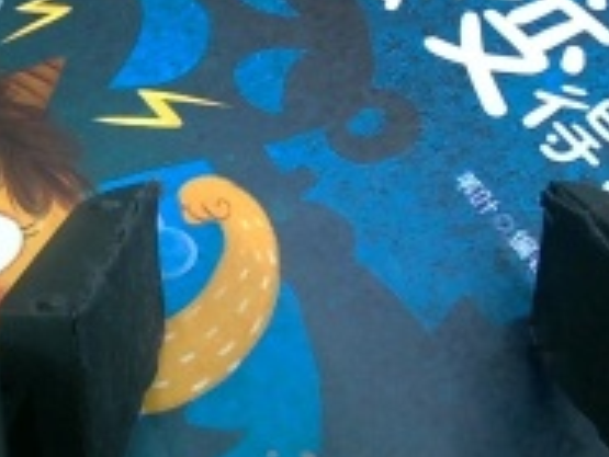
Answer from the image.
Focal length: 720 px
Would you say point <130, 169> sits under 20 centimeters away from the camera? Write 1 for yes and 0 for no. 1
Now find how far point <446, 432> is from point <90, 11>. Approx. 10.4 centimeters.
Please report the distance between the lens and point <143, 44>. Approx. 13.7 centimeters.
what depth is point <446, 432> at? Approx. 10.0 centimeters.
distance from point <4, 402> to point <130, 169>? Approx. 6.3 centimeters.
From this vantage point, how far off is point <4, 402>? Approx. 6.5 centimeters.
